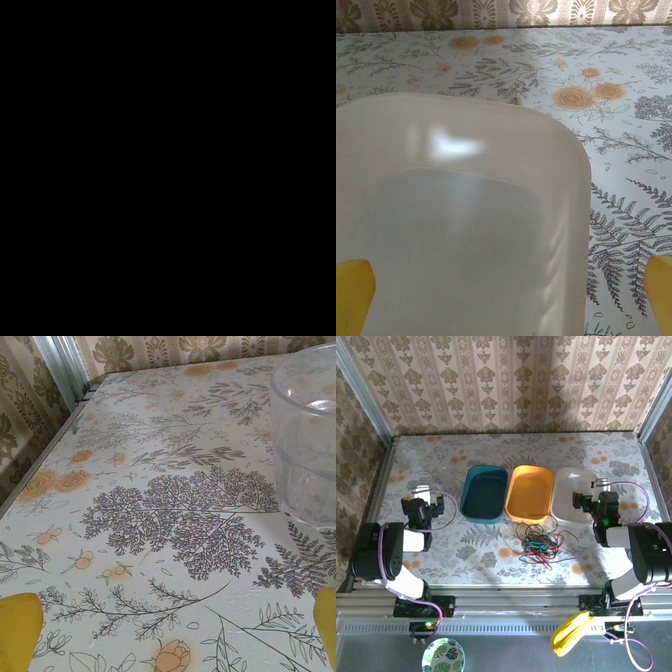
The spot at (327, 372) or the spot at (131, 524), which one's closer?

the spot at (327, 372)

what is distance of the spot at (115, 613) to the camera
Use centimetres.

approx. 16.8 cm

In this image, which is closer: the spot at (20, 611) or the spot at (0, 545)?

the spot at (20, 611)

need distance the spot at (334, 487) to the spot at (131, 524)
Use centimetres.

approx. 14.1 cm

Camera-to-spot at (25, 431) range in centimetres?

approx. 38.2 cm

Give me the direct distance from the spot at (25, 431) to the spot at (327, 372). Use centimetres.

approx. 36.8 cm

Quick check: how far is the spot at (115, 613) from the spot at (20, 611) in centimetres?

approx. 9.1 cm

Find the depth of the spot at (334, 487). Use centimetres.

approx. 15.1 cm

